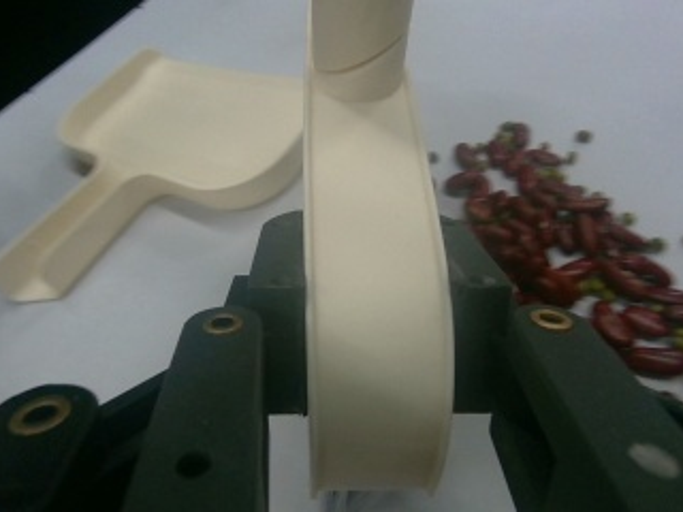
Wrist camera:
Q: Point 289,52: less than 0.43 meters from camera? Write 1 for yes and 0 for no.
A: 1
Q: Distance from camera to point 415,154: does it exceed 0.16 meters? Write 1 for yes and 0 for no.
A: 0
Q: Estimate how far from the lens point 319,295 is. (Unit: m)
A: 0.08 meters
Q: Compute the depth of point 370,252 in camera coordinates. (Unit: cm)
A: 8 centimeters
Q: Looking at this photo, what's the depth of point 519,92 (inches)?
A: 9 inches
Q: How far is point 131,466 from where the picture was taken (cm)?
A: 6 centimeters
